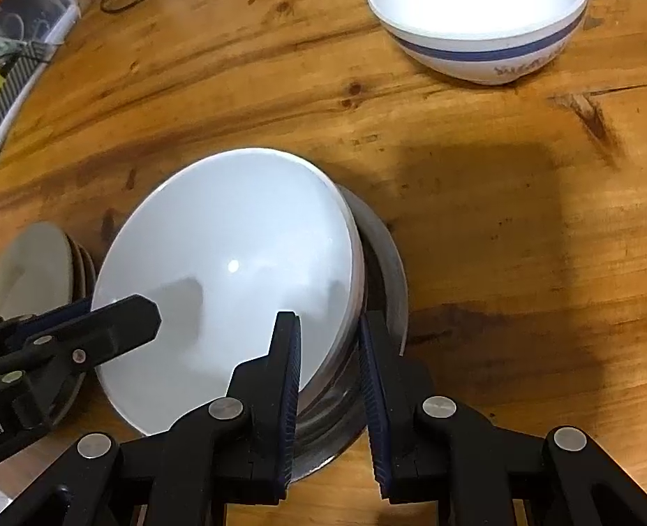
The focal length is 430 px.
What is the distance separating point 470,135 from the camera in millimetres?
199

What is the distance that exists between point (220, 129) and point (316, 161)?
85 mm

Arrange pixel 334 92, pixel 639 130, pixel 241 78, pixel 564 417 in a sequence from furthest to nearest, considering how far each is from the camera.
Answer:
1. pixel 241 78
2. pixel 334 92
3. pixel 639 130
4. pixel 564 417

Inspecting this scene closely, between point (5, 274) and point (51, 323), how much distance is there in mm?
182

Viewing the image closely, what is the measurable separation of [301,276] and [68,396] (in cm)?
16.3

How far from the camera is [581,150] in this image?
17.1 centimetres

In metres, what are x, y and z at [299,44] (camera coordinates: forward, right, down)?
(0.279, -0.017, -0.156)

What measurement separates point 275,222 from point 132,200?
0.158m

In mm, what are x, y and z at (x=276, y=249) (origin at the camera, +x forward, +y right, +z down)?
(180, -20, -6)

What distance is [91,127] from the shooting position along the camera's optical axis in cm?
35.5

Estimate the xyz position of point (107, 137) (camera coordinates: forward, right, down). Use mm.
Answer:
(332, -192, -106)

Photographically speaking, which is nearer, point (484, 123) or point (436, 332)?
point (436, 332)

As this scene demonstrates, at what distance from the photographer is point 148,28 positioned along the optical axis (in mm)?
404

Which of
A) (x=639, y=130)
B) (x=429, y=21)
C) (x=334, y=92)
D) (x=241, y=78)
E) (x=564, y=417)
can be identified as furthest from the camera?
(x=241, y=78)

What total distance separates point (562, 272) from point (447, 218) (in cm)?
5.7

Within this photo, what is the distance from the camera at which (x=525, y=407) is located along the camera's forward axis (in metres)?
0.144

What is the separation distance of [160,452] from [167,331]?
0.112m

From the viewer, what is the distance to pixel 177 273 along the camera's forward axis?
184 mm

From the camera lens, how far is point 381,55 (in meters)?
0.244

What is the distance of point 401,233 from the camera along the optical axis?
193mm

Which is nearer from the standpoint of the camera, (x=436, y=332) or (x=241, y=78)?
(x=436, y=332)

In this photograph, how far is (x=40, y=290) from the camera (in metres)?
0.252

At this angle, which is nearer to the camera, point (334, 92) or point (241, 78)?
point (334, 92)
